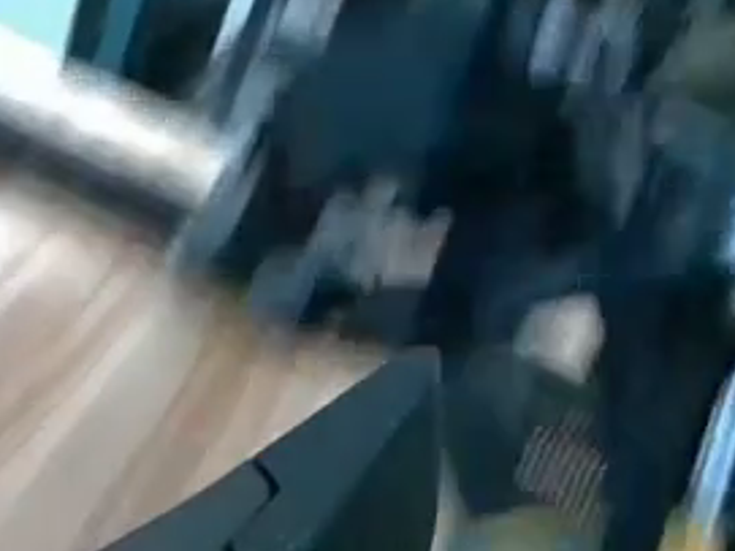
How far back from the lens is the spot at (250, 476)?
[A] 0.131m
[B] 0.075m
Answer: [B] 0.075m
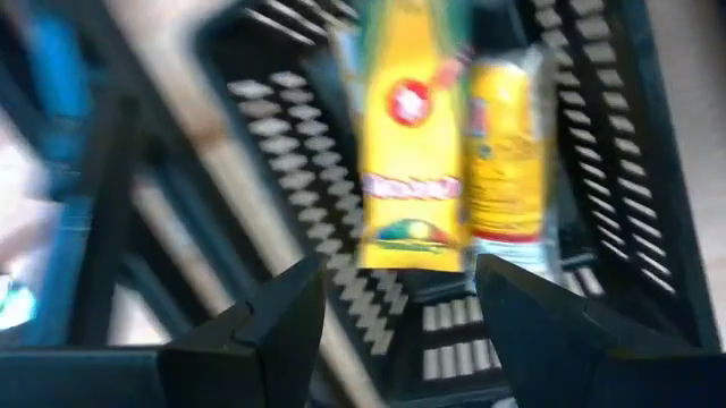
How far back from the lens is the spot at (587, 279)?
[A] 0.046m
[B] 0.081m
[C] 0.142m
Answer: [C] 0.142m
